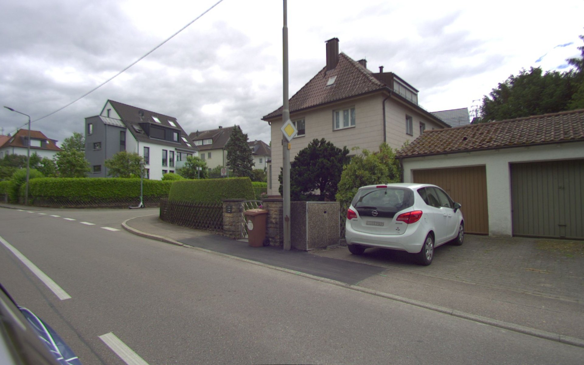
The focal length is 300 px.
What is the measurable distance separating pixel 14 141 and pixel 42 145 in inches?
173

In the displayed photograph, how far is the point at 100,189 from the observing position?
83.5 feet

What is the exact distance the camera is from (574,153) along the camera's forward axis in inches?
308

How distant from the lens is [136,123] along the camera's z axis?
43248 mm

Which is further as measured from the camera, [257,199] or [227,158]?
[227,158]

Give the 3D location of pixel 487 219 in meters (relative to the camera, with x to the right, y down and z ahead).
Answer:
(6.15, 1.14, 9.32)

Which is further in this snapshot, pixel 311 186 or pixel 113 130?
pixel 113 130

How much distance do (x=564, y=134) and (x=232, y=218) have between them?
9309mm

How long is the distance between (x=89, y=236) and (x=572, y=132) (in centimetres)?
1436

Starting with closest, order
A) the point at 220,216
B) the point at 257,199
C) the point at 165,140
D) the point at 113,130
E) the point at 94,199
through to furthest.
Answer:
1. the point at 257,199
2. the point at 220,216
3. the point at 94,199
4. the point at 113,130
5. the point at 165,140

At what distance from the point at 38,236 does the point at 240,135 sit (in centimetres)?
4445

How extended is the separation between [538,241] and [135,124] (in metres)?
45.5

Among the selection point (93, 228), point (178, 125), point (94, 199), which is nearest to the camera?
point (93, 228)

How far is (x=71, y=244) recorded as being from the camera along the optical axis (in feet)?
26.8

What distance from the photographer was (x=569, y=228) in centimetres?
805

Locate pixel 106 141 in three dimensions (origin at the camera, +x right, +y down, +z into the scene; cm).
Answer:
(-2300, -491, 3861)

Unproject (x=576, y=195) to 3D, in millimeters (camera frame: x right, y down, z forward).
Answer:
(7626, 358, 8002)

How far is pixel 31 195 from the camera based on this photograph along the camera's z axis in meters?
26.6

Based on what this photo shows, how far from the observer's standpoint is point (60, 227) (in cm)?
1196

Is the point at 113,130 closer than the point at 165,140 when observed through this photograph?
Yes

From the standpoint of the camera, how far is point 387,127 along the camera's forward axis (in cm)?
1691

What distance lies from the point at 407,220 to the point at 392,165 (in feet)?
16.7

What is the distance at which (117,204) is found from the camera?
26.0 metres
